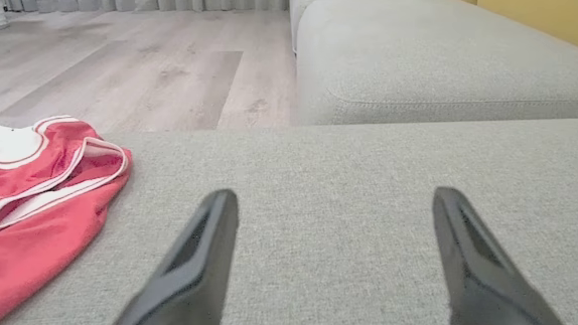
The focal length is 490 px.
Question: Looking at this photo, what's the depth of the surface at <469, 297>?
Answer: Somewhere near 7.9 centimetres.

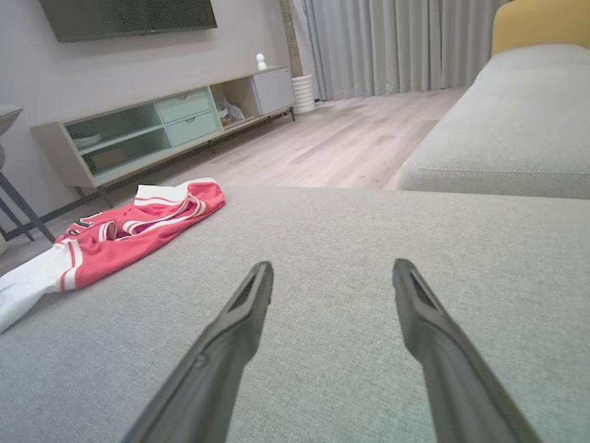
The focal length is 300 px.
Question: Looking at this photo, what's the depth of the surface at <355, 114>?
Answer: Somewhere near 287.8 centimetres.

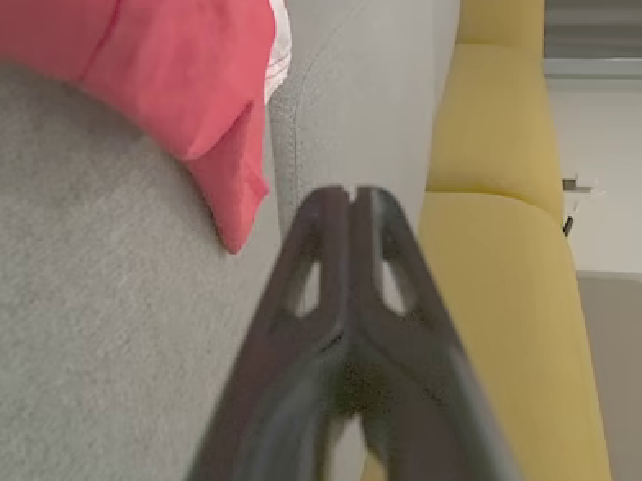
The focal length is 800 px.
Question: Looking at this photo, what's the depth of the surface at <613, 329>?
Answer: Somewhere near 188.4 centimetres.

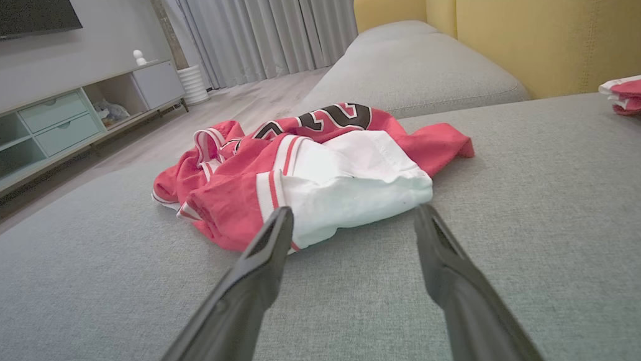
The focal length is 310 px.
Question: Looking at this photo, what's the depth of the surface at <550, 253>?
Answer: Somewhere near 17.7 centimetres.

